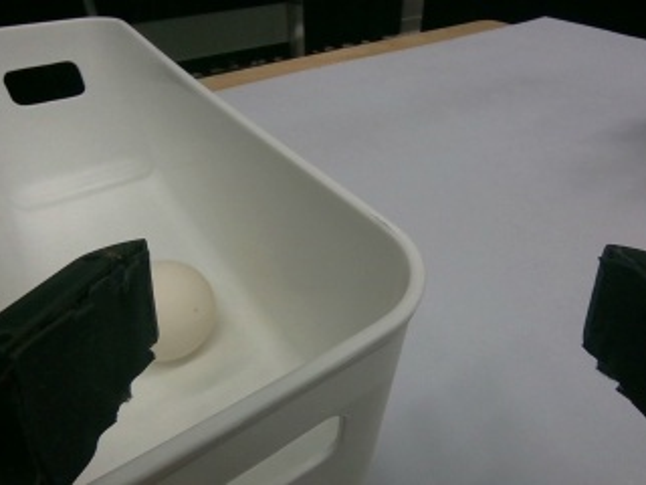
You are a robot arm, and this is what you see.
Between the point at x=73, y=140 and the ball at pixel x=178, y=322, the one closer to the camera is the ball at pixel x=178, y=322.
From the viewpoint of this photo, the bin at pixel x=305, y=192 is 12.6 cm away.
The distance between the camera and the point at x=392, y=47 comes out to 55.8 cm.
